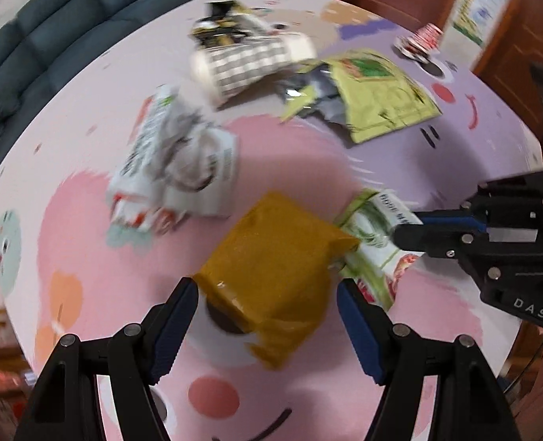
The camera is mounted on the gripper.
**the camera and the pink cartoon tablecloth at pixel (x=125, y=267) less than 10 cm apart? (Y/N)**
N.

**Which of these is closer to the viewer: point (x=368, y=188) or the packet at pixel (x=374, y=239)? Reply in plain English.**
The packet at pixel (x=374, y=239) is closer.

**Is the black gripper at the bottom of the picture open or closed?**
Open, with its fingers apart

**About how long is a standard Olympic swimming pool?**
An Olympic swimming pool is 50 metres long.

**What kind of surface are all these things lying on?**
They are on a table covered with a pastel, cartoon-patterned cloth.

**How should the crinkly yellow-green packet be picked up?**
Pinch it gently, without crushing it

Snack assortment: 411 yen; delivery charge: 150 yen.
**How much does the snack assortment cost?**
411 yen

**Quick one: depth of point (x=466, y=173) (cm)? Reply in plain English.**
19.9 cm from the camera.

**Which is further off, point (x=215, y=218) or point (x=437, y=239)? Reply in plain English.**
I'd go with point (x=215, y=218).

